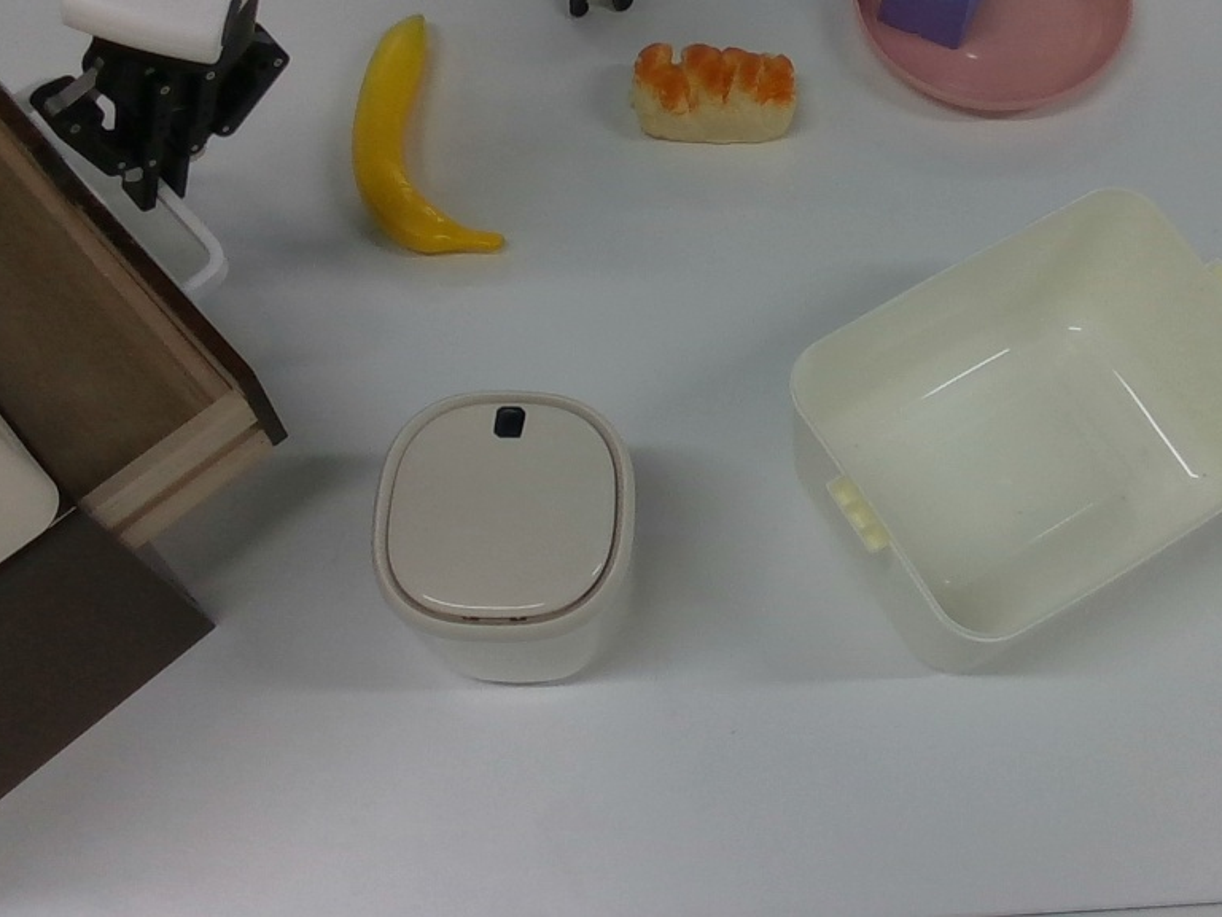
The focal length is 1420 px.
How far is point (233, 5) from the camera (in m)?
0.61
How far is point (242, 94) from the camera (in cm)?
75.2
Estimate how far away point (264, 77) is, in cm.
75.4
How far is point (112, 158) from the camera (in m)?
0.72
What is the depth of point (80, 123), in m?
0.68
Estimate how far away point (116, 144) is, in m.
0.72
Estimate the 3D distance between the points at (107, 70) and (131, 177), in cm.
9.1
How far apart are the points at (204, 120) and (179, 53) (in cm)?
15.4
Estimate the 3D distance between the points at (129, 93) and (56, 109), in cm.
3.4
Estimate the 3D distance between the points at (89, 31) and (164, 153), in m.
0.20
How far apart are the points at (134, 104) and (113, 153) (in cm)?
3.3
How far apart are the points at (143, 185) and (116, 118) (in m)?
0.04
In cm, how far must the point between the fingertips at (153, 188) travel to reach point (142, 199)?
1.7
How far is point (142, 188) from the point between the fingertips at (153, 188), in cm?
2.0
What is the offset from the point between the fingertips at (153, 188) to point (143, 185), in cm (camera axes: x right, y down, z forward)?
0.4, 0.1, -2.3
